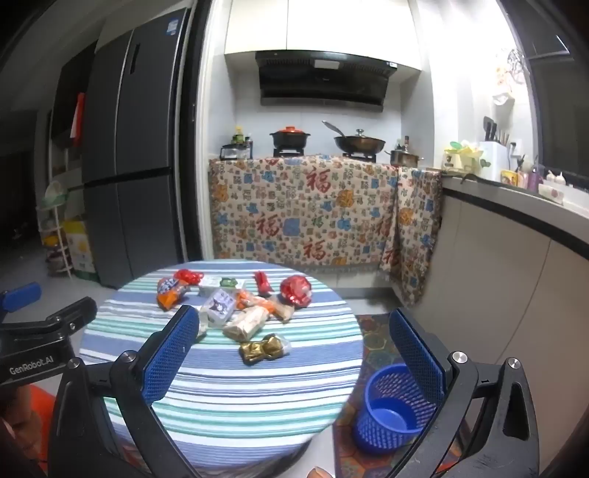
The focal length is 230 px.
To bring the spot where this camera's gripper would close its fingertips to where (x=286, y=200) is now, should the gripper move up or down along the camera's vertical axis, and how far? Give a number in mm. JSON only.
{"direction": "up", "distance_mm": 254}

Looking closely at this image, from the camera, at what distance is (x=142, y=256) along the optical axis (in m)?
1.208

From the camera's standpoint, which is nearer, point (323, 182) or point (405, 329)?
point (405, 329)

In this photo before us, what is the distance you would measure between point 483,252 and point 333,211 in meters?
0.725

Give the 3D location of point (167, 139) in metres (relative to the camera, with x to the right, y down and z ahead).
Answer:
(-0.638, -0.552, 0.966)

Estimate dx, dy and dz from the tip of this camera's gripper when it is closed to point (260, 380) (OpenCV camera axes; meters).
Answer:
(-0.051, 0.194, 0.205)

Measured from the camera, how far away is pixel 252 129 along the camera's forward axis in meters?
1.504

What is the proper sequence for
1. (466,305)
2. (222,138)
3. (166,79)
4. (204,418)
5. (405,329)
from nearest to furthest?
(405,329) → (204,418) → (466,305) → (166,79) → (222,138)

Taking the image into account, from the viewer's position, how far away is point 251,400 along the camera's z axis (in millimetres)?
294

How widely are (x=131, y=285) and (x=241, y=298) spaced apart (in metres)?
0.381

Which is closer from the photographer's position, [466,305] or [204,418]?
[204,418]

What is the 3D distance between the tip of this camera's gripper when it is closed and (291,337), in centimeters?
34.7

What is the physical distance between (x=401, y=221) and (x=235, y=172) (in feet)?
2.754

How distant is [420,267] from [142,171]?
150.3 centimetres

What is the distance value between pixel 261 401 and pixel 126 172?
53.66 inches

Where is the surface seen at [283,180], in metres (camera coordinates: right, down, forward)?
(-0.027, -0.309, 1.049)

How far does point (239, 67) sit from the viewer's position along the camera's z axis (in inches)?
48.18

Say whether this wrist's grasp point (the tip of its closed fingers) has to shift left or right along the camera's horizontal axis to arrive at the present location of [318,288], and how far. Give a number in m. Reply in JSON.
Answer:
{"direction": "right", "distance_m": 0.081}

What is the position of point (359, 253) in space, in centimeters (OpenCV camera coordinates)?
(37.3, 4.4, 117.2)

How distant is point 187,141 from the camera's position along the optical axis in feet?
3.118

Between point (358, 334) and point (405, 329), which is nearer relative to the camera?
point (405, 329)

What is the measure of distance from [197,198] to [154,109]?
59.4cm

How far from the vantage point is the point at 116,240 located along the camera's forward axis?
1.189 metres

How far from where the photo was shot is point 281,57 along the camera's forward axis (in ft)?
3.416

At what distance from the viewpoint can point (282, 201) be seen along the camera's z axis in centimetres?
108.8

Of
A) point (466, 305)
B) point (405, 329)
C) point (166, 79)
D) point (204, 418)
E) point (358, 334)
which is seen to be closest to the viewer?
point (405, 329)

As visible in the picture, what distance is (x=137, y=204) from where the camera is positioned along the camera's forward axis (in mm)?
1094
